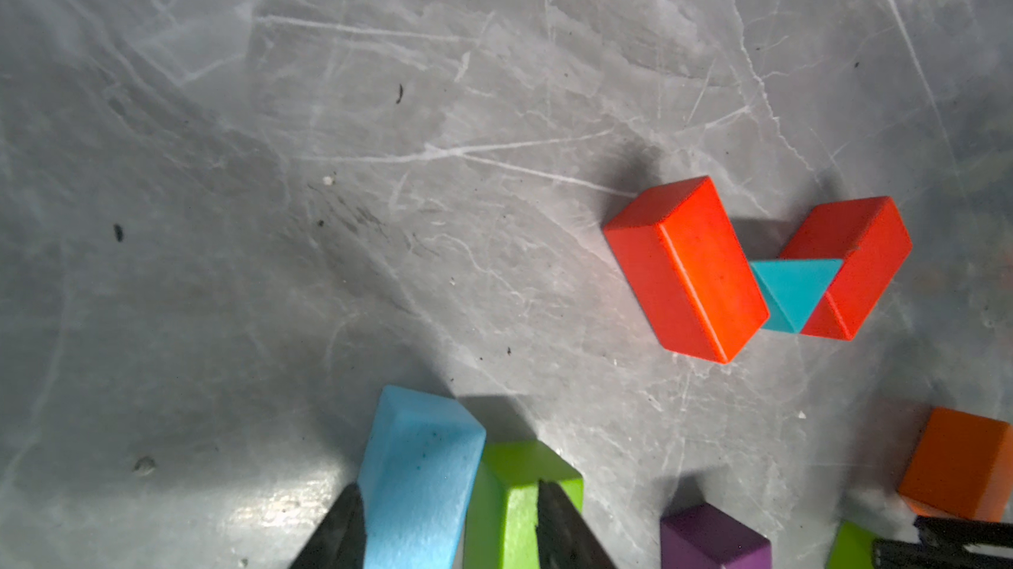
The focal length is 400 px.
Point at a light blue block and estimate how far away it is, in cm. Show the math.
Location: (794, 282)
Edge pixels: (796, 259), (796, 332)
Size in the image = 332 - 259 = 73 px
True size ≈ 2.8 cm
Distance from the camera = focal length · true size / size in the image = 400 · 2.8 / 73 = 15.3 cm
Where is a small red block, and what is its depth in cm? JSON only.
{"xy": [672, 238], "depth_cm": 13.7}
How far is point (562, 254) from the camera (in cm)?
15.6
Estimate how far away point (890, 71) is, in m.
0.223
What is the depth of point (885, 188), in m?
0.225
